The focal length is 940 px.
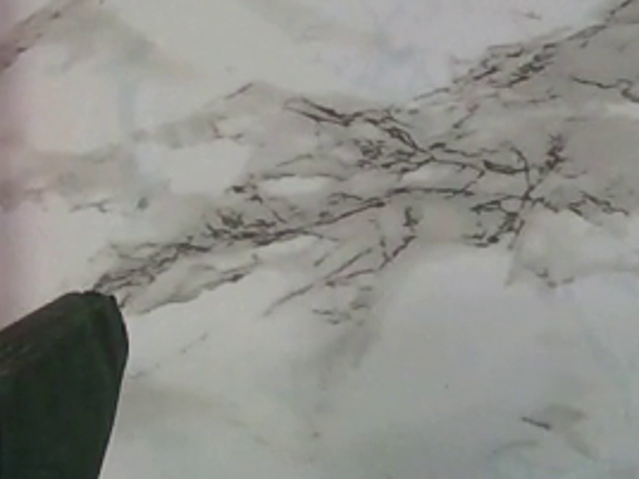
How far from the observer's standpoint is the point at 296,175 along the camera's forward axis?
10.06 inches

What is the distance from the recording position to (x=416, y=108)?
25.6 cm

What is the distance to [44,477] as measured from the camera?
125 millimetres

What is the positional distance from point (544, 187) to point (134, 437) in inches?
4.66

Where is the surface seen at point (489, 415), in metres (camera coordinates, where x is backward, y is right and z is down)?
(-0.214, 0.039, 0.040)

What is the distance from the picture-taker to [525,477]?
0.206 meters

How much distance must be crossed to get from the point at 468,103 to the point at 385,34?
0.036 meters

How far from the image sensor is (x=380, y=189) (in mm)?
248

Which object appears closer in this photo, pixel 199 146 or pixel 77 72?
pixel 199 146

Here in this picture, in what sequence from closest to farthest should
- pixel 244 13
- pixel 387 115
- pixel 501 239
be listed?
pixel 501 239
pixel 387 115
pixel 244 13

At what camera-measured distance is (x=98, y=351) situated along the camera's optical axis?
14.5 cm

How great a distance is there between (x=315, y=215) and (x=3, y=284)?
8.6 cm

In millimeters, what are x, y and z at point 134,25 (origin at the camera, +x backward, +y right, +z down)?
(-294, -57, -67)

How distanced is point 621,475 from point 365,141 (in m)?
0.109

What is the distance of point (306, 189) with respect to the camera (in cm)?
25.3

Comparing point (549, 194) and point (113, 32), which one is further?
point (113, 32)

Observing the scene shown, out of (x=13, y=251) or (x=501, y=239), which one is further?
(x=13, y=251)

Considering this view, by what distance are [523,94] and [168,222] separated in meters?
0.102

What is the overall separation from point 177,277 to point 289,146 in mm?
47

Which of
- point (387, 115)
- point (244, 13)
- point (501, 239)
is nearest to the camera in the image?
point (501, 239)

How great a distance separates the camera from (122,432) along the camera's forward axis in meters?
0.234

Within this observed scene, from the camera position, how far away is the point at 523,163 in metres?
0.241

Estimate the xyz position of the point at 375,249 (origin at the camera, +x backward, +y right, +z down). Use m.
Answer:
(-0.240, 0.015, 0.002)
